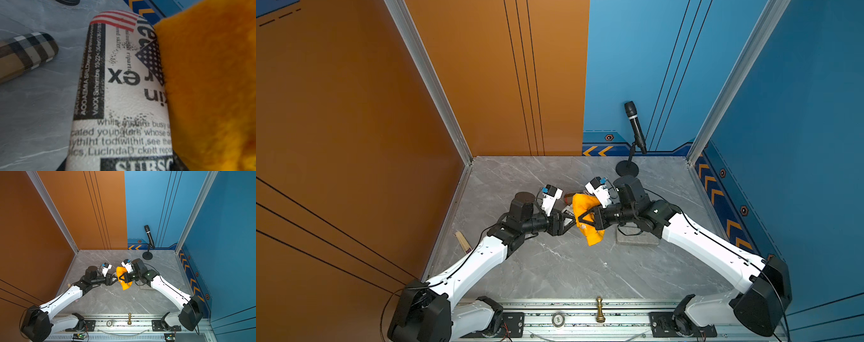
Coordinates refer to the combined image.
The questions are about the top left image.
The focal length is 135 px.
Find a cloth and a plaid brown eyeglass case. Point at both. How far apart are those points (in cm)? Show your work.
Cloth: at (237, 74), depth ≈ 6.6 cm
Plaid brown eyeglass case: at (7, 60), depth ≈ 23.4 cm
Gap in the image plane ≈ 25.8 cm
Depth gap = 23.4 − 6.6 = 16.8 cm
Straight-line distance = √(gap in the image plane² + depth gap²) = √(25.8² + 16.8²) = 30.8 cm
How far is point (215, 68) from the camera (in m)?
0.074
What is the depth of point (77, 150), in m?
0.063
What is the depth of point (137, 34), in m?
0.103
